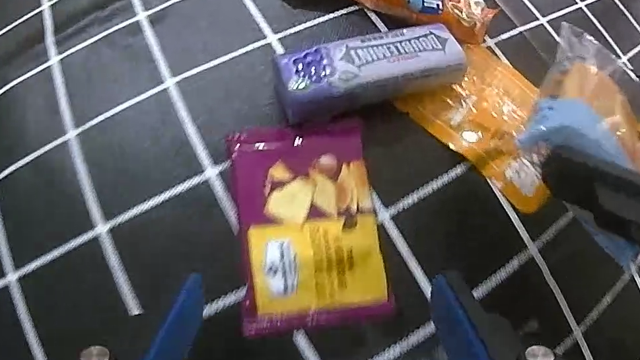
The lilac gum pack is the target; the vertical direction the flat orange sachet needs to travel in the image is up.
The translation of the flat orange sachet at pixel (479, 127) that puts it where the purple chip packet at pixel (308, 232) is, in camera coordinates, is 7.3 centimetres to the left, 4.0 centimetres down and 2.5 centimetres back.
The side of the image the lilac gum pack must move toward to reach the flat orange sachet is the right.
